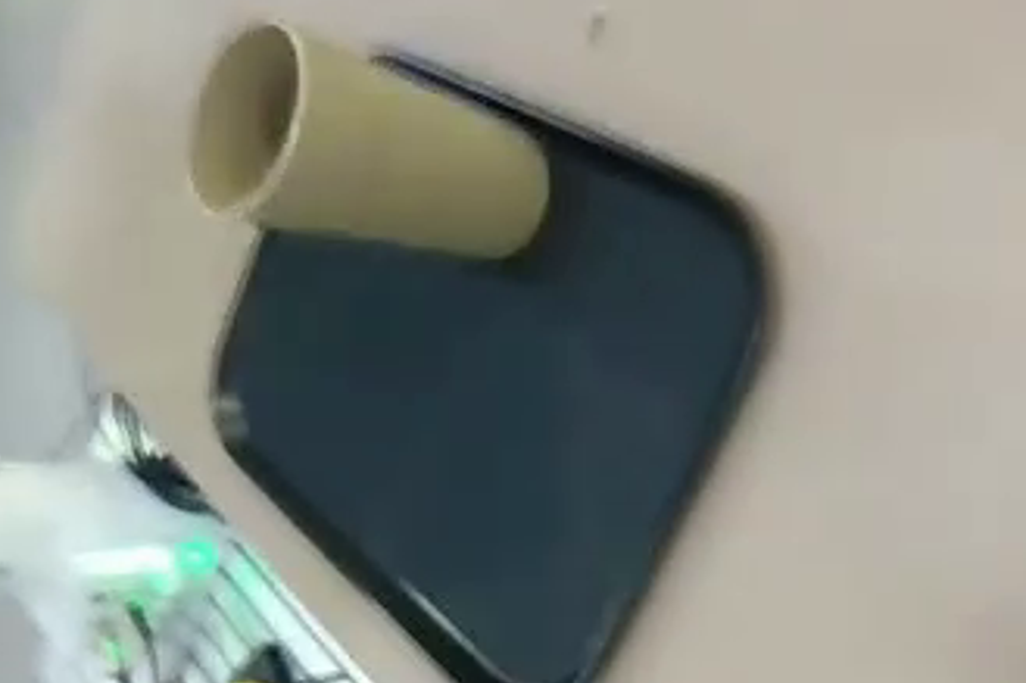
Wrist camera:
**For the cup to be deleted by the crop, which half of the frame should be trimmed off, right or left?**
left

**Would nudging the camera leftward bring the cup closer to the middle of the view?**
yes

